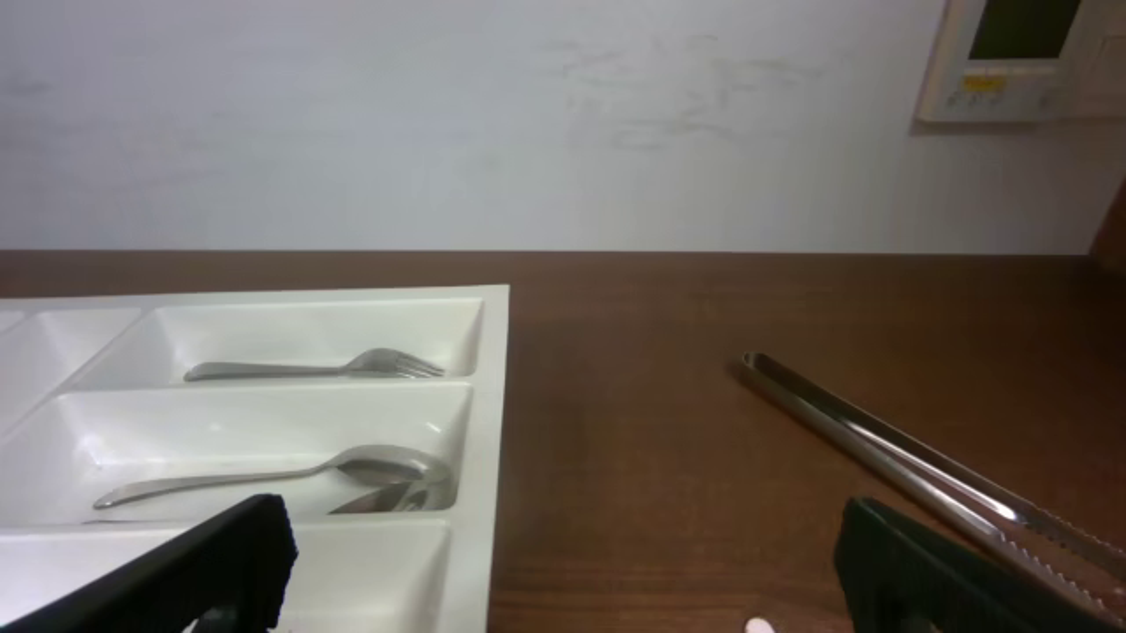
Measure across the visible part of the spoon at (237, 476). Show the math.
Actual size ≈ 18.2 cm
Opposite edges: (122, 486), (439, 460)
Size in pixels = √((439 − 122)² + (486 − 460)²) = 318 px
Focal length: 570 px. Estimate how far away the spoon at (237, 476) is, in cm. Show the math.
Distance = focal length × actual size / size in pixels = 570 × 18.2 / 318 = 32.6 cm
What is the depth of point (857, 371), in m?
0.432
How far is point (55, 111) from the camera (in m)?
0.568
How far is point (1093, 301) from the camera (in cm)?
53.2
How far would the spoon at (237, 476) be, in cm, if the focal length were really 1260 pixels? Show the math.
Distance = focal length × actual size / size in pixels = 1260 × 18.2 / 318 = 72.1 cm
